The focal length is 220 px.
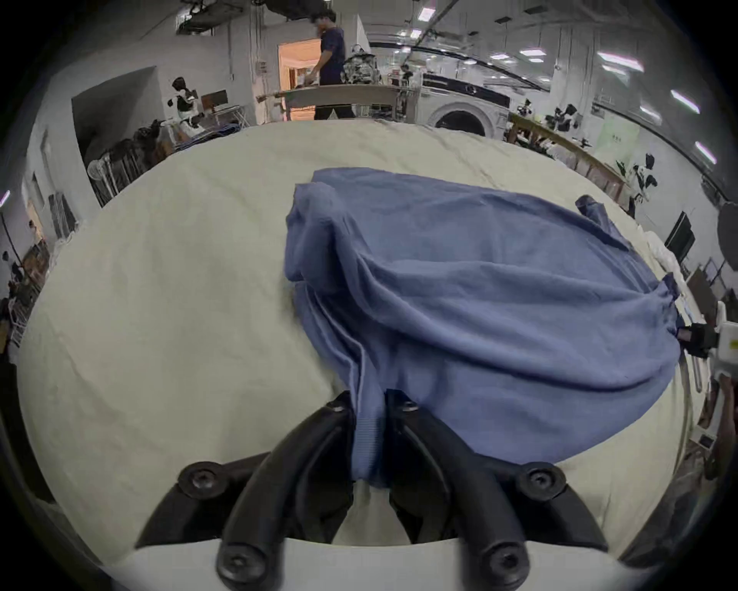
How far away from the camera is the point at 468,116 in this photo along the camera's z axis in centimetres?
95.8

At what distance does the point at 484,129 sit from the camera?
39.86 inches

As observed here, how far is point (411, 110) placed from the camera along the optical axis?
1004mm

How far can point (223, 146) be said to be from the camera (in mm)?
409

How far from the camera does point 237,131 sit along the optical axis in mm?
559

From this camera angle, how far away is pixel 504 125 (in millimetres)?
938
